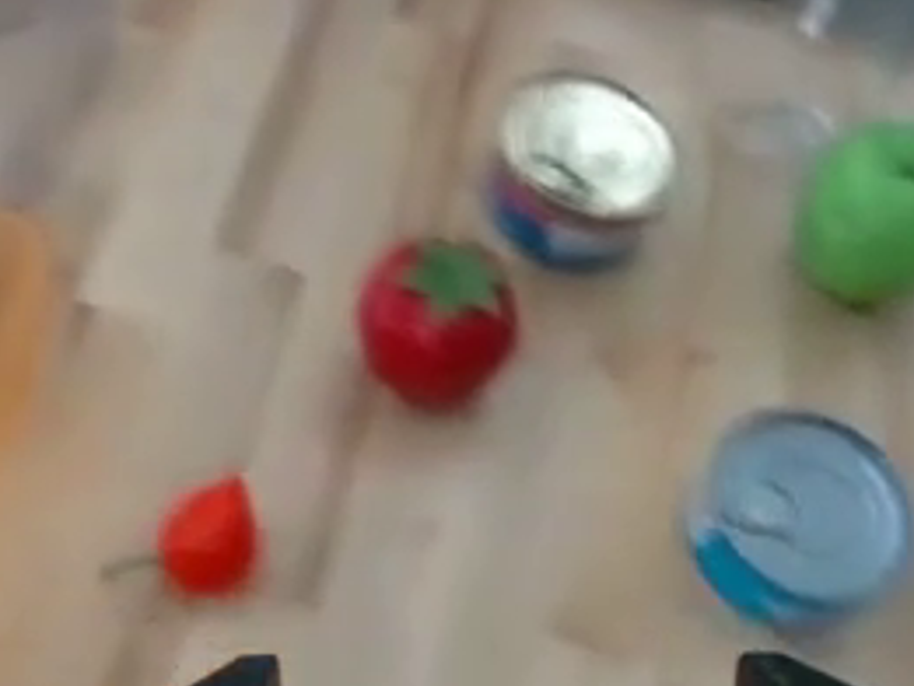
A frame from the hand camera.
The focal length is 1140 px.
The blue-labelled tin can seen at [796, 519] and the fruit seen at [439, 309] are 16.3 cm apart.
A grasp on the blue-labelled tin can seen at [796, 519] requires a jaw opening of about 8.1 cm.
The estimated width of the fruit seen at [439, 309] is 6.1 cm.
